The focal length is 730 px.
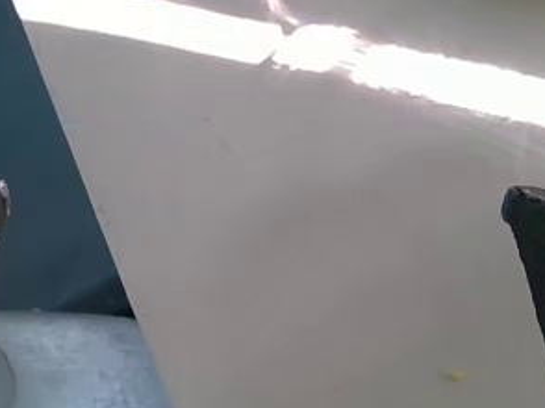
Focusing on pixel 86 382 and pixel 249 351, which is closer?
pixel 249 351

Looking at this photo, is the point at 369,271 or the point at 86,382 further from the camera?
the point at 86,382

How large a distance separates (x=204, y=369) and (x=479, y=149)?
116 mm

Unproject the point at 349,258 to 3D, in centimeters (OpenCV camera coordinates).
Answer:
(2.4, 1.7, 24.2)

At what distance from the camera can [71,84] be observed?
299mm

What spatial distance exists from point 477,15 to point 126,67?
138 millimetres

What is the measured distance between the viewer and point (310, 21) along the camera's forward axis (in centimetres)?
29.4

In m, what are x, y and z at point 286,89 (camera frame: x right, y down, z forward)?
(0.005, -0.043, 0.279)

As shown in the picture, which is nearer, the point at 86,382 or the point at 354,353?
the point at 354,353

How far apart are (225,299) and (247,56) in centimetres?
10.2

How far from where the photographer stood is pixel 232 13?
0.302 m

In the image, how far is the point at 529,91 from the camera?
0.858ft

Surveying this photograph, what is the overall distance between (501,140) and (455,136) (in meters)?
0.015

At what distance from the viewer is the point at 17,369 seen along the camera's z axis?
0.334 meters

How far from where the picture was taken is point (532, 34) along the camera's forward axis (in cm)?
27.3

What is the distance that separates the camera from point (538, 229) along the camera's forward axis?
0.325 feet

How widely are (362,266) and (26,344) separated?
18.9 centimetres

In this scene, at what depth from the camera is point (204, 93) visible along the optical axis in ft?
0.933

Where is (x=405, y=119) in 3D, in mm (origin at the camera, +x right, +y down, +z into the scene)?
(46, -30, 264)

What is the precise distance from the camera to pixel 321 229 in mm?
248

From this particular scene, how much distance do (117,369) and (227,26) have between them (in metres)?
0.186
